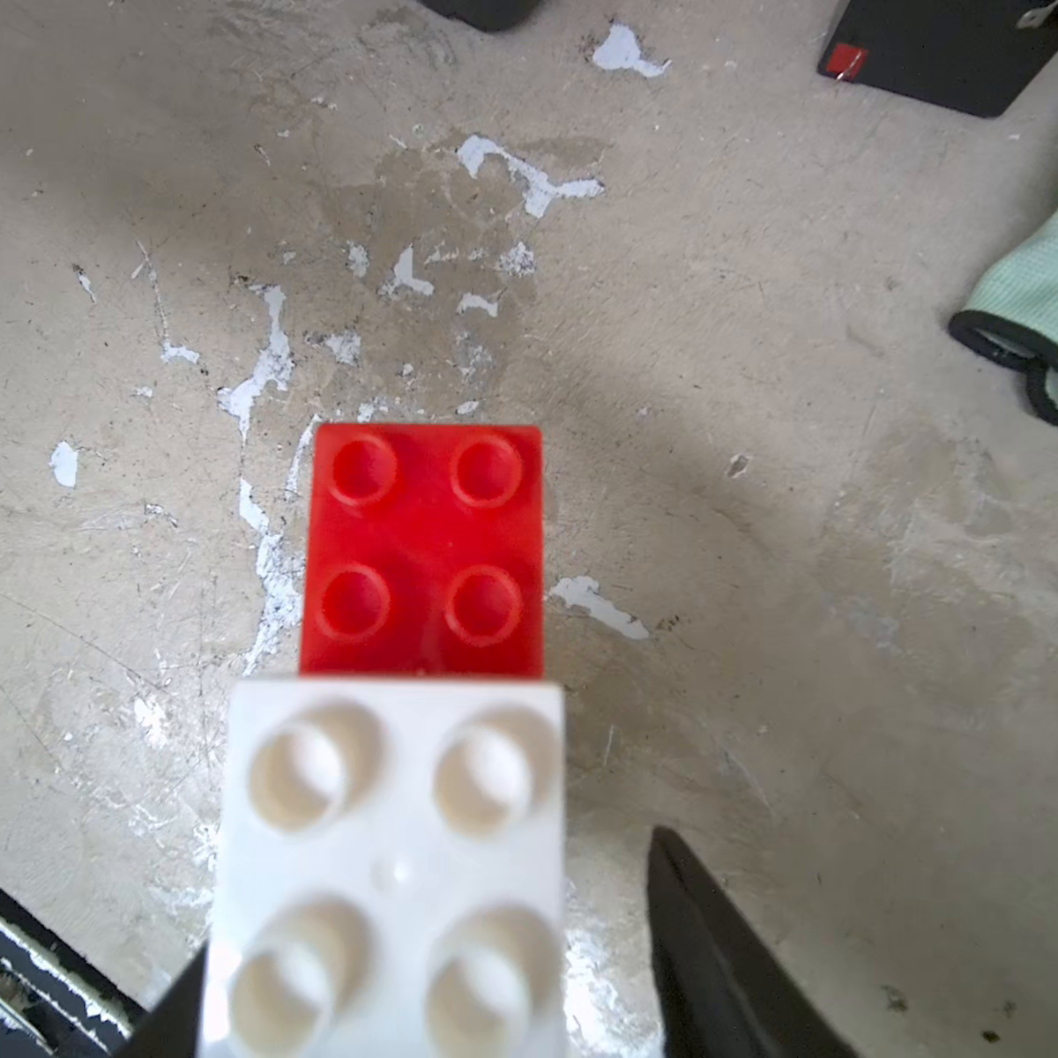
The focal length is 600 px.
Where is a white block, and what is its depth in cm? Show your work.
Pixel: (390, 843)
Edges: (218, 868), (562, 868)
Span in the image = 562 - 218 = 344 px
Actual span ≈ 3.3 cm
Distance from the camera = focal length * actual span / span in the image = 600 * 3.3 / 344 = 5.8 cm
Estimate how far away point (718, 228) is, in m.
0.229
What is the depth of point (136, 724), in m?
0.214
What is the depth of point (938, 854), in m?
0.188
